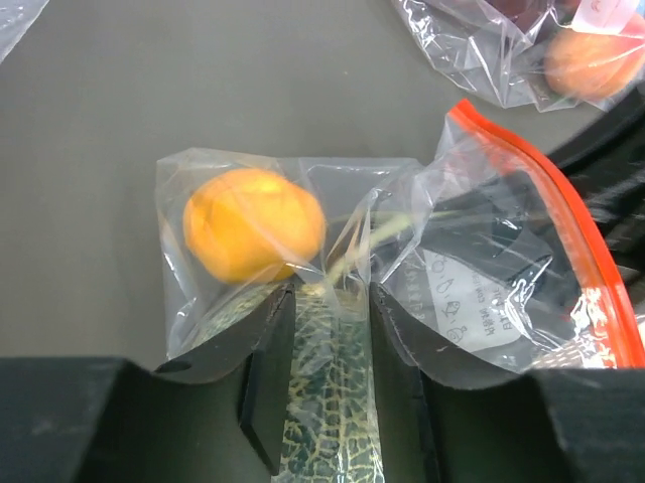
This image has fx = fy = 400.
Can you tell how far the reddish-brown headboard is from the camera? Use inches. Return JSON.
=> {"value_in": null}
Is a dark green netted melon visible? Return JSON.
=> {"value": true}
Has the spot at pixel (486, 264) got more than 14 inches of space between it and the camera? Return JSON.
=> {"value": false}
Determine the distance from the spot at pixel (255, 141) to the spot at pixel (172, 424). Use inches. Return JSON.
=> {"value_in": 10.0}
